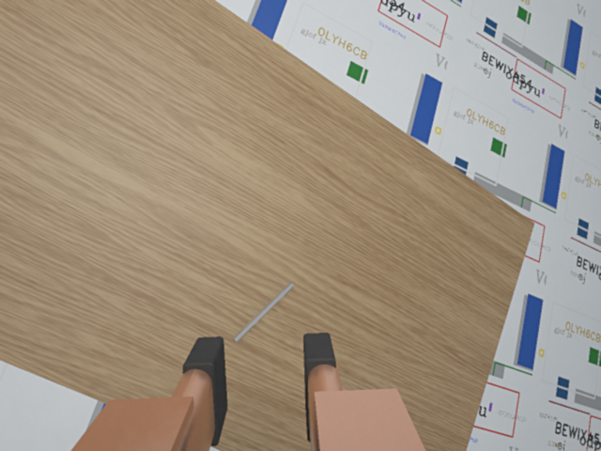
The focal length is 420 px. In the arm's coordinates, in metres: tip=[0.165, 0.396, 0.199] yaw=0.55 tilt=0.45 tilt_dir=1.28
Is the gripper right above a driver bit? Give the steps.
Driver bit: pixel (263, 312)
Going straight down, the gripper lands at: (191, 322)
Error right in the picture: about 0.055 m
Error up in the picture: about 0.005 m
Picture right, in the arm's axes = (cos(yaw), sin(yaw)) = (cos(0.55), sin(0.55)) = (0.853, 0.523)
Picture up, in the arm's axes = (-sin(yaw), cos(yaw)) = (-0.523, 0.853)
Move = error right * picture right + error up * picture up = 0.055 * (0.853, 0.523) + 0.005 * (-0.523, 0.853) = (0.044, 0.033) m
Target = tip + move = (0.165, 0.396) + (0.044, 0.033) = (0.209, 0.429) m
Length of the move = sqrt(0.044^2 + 0.033^2) = 0.055 m
Lined up (within 0.02 m)? 0.055 >= 0.02, so no
